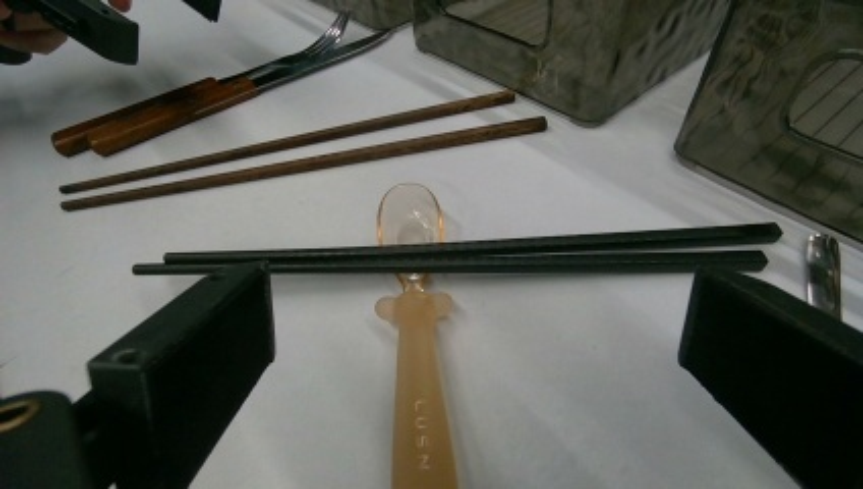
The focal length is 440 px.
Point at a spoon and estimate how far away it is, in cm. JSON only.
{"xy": [408, 212], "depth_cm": 19.9}
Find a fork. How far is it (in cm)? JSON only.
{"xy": [133, 125], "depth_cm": 25.5}
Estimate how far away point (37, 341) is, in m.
0.175
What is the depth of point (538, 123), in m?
0.225
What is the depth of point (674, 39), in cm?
22.5
